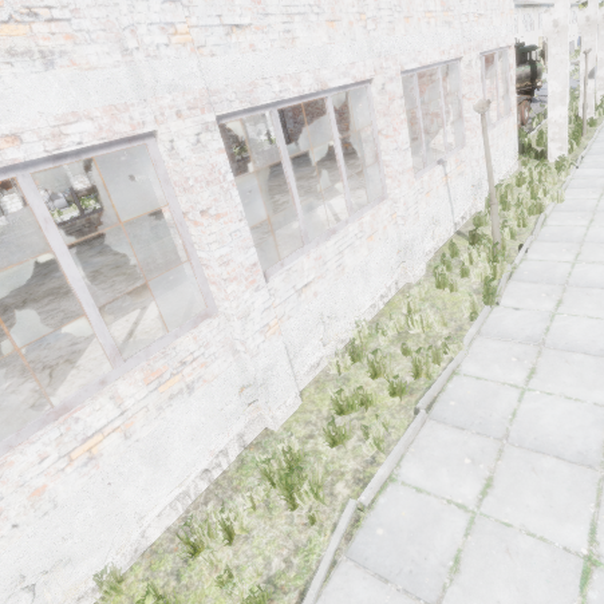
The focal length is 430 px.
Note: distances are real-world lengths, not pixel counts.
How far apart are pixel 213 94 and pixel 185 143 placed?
86 cm

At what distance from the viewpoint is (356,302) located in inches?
303

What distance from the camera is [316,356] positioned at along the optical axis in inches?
275

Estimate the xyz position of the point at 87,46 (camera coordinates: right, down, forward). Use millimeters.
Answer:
(-1890, -2290, 3881)

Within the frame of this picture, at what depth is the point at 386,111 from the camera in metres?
7.45

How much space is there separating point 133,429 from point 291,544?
2.03 metres

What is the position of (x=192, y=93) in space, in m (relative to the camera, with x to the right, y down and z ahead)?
(-1.13, -2.19, 4.47)

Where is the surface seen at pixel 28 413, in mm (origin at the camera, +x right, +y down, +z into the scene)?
(-3419, 1382, 5888)

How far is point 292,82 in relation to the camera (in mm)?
5794

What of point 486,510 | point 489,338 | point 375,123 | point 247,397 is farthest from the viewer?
point 375,123

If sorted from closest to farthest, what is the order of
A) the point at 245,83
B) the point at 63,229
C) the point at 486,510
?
the point at 486,510
the point at 245,83
the point at 63,229

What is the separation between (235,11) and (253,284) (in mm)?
3256

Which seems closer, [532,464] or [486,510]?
[486,510]

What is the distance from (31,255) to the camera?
1316 centimetres

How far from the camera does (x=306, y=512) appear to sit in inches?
193

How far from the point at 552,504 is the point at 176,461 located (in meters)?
4.06

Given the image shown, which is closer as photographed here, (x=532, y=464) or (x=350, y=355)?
(x=532, y=464)

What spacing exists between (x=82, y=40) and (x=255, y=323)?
11.1 feet

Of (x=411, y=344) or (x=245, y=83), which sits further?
(x=411, y=344)

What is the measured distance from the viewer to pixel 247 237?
17.4ft

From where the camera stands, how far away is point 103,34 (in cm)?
396

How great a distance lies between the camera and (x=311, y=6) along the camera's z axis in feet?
19.3

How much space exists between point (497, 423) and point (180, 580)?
390 cm
